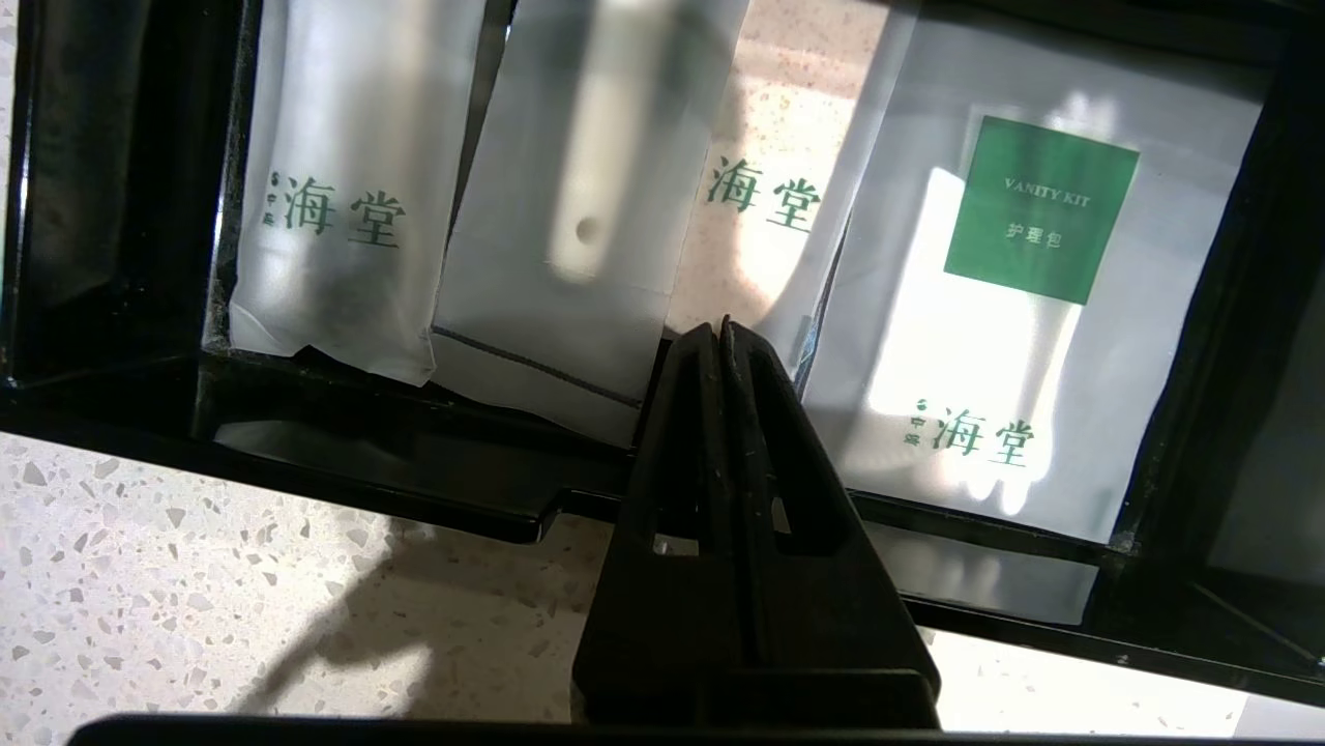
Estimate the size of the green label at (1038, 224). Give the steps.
Actual size ≈ 2.8 cm
Edge pixels: (1022, 290), (1061, 131)
Size in the image = sqrt((1061 - 1022)^2 + (290 - 131)^2) = 164 px
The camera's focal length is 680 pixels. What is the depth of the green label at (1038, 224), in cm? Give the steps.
Depth = focal length * actual size / size in the image = 680 * 2.8 / 164 = 11.6 cm
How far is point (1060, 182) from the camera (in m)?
0.12
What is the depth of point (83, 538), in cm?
15.2
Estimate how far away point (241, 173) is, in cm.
12.7
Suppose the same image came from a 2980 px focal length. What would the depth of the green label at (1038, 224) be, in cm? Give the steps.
Depth = focal length * actual size / size in the image = 2980 * 2.8 / 164 = 50.9 cm
